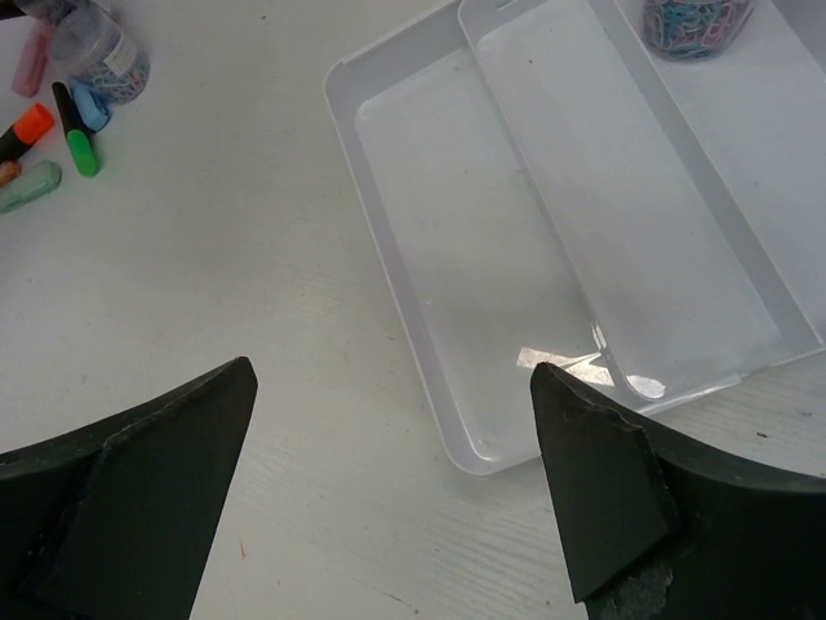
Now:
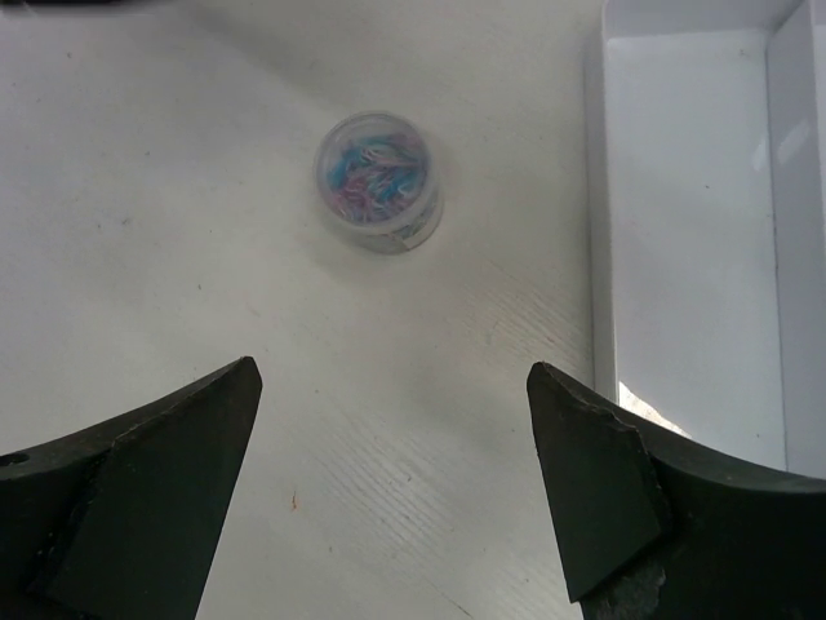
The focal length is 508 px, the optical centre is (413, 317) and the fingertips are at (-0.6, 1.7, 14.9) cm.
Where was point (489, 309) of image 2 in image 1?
[340, 334]
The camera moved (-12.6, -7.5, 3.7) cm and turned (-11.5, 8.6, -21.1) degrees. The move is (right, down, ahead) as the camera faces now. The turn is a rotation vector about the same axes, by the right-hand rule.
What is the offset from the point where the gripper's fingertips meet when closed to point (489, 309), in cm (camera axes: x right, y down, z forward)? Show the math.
In image 1: (340, 334)
Lens distortion: small
Without the rotation = (340, 334) rotated by (11.5, -8.6, 21.1) degrees = (277, 189)
Parallax in x = 277 − 489 = -212 px
Pixels from centre = 277 − 413 = -136 px
Depth = (focal length × move right − pixels from centre × move ahead) / parallax = (508 × (-12.6) − (-136) × 3.7) / (-212) = (-6400.8 − (-503.2)) / (-212) = -5897.6 / (-212) = 27.8 cm
Right of the camera = (x − centre x) × depth / focal length = (489 − 413) × 27.8 / 508 = 4.2 cm
Down from the camera = (y − centre y) × depth / focal length = (309 − 317) × 27.8 / 508 = -0.4 cm
Offset = (right, down, depth) − fingertips = (4.2, -0.4, 27.8) − (-0.6, 1.7, 14.9) = (4.8, -2.1, 12.9) cm
Between the fingers? no
